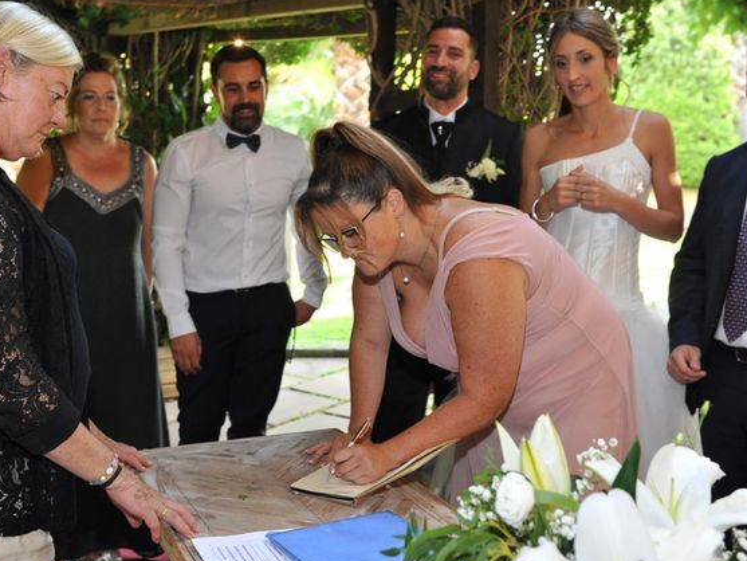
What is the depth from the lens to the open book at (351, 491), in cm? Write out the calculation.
Edges: (291, 483), (438, 455)
Real size across the view: about 30.8 cm
Apparent size = sqrt((438 - 291)^2 + (483 - 455)^2) = 150 px
Focal length: about 960 px
Depth = focal length * real size / apparent size = 960 * 30.8 / 150 = 197.1 cm
